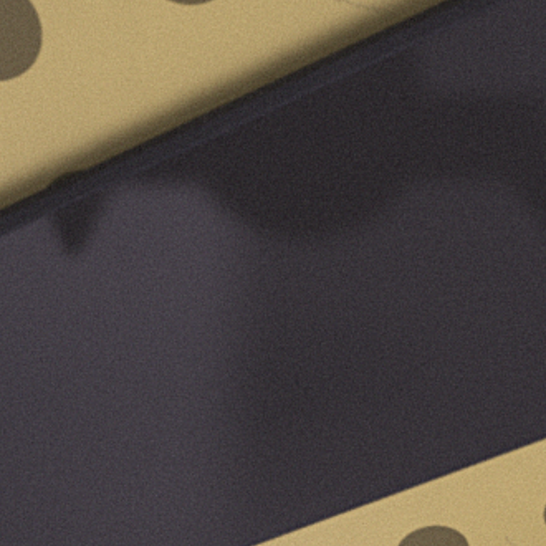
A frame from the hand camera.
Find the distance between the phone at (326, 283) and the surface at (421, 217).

1.7 centimeters or so.

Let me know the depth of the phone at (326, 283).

Looks like 12.8 centimeters.

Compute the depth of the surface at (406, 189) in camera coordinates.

I'd say 12.1 centimeters.

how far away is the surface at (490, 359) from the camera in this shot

Approximately 13.5 centimeters.

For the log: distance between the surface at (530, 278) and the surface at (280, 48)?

Roughly 5.0 centimeters.

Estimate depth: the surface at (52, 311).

Roughly 13.0 centimeters from the viewpoint.

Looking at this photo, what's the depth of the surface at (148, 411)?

Approximately 13.9 centimeters.

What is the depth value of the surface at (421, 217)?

About 12.3 centimeters.

